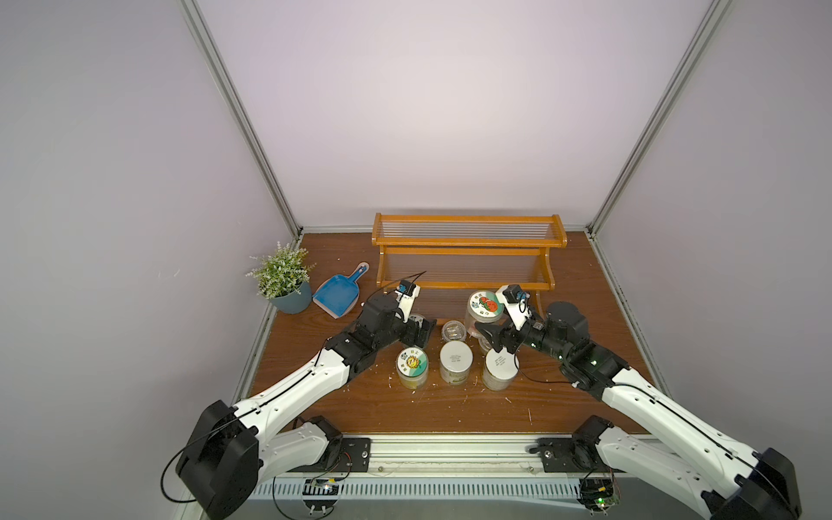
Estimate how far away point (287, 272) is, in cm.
90.6
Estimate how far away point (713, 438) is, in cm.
43.5
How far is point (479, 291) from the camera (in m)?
0.76
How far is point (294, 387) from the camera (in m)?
0.49
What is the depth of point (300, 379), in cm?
50.6
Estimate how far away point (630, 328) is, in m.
0.99
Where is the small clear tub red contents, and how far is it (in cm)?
(453, 330), 89.3 cm
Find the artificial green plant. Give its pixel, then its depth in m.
(281, 272), 0.890 m
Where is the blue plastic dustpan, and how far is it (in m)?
(337, 294), 1.048 m
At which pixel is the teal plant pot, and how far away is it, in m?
(296, 302), 0.915 m
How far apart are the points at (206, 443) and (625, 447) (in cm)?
69.6
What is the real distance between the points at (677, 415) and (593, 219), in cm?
91.2
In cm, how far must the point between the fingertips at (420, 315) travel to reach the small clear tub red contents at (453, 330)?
12.6
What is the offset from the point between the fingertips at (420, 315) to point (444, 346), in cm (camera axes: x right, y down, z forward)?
6.4, 8.1, 0.1
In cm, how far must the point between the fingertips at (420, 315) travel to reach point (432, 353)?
10.4
